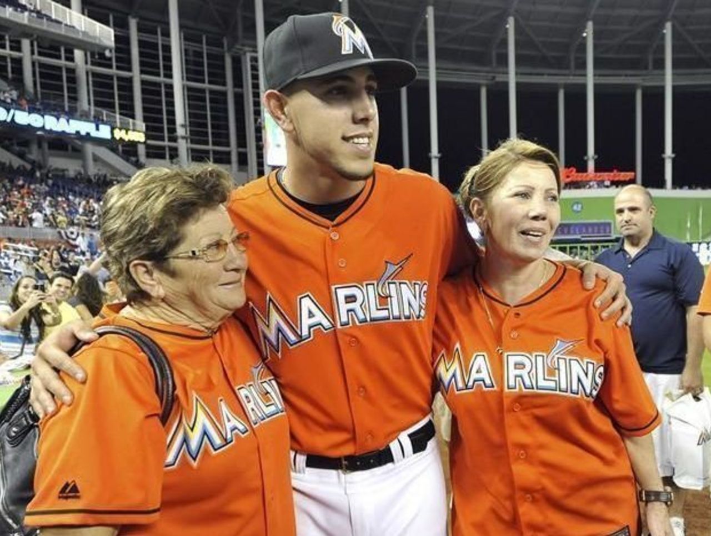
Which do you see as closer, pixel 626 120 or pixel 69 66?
pixel 69 66

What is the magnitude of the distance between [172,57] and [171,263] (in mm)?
26179

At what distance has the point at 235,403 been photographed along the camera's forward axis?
163 centimetres

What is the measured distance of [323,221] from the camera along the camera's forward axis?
2008 millimetres

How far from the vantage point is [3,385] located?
5.14m

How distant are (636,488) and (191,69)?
97.3 ft

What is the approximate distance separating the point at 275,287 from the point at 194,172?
0.44 m

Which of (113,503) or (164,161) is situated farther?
(164,161)

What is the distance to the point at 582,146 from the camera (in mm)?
36719

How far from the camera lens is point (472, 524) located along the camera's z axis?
201 centimetres

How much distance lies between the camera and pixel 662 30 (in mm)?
33594

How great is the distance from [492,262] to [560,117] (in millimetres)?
36512

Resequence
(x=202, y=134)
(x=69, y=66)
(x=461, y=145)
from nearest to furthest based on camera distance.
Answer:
(x=69, y=66)
(x=202, y=134)
(x=461, y=145)

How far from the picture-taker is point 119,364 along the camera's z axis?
1.43 m

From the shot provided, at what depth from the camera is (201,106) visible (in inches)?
1139

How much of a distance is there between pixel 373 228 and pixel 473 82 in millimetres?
35802

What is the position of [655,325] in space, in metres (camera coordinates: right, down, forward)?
(2.07, 0.40, 4.38)

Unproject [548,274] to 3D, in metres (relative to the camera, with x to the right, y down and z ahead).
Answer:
(0.63, 0.02, 2.09)

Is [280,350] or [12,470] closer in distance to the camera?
[12,470]

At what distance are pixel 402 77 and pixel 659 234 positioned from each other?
3.33m

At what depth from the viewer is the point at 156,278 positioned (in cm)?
162

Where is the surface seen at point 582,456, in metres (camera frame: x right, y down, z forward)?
(0.70, 0.58, 1.95)

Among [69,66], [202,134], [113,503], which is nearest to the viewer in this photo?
[113,503]
